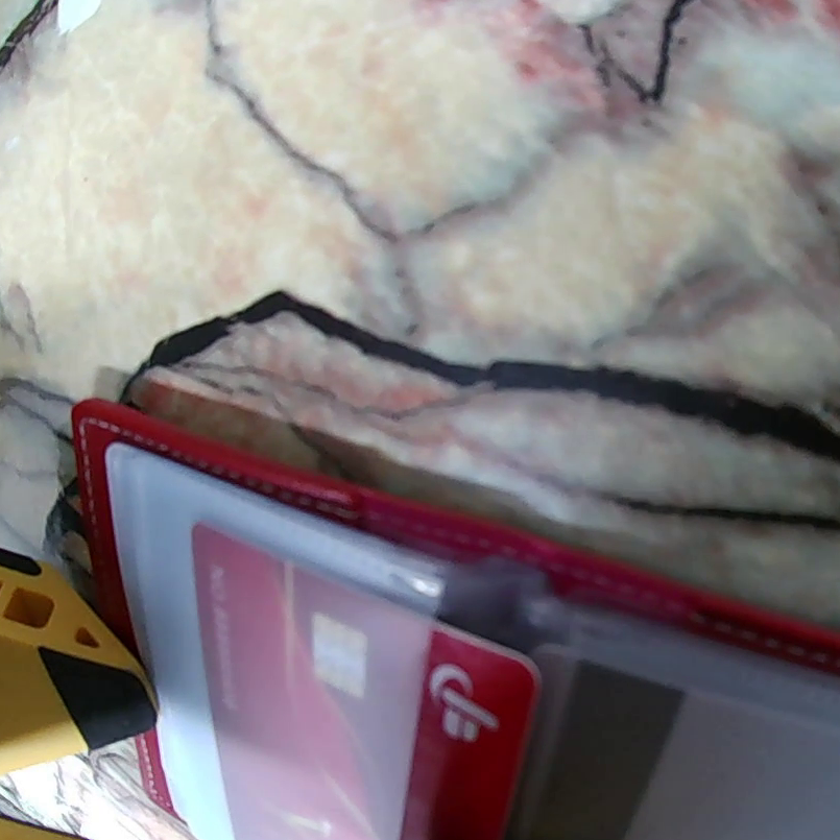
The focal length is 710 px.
To centre the grey card @ (783, 802) in the photo, should the camera be panned right or left?
Answer: Right
Which way in the image would the red card @ (479, 749) need to slide to cover the grey card @ (783, 802), right or left?
Answer: Right
